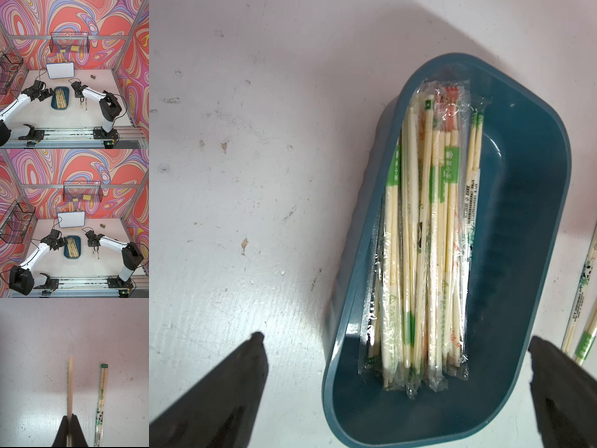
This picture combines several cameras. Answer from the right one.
**What side-to-side motion aligns the claw with the paired disposable chopsticks seen at (424, 235)?
a: 2.5 cm left
b: 2.5 cm right**
b

**Given the gripper's current pointing direction, how far ahead of the fingertips is the paired disposable chopsticks seen at (424, 235)?
a: 12.2 cm
b: 17.5 cm**
a

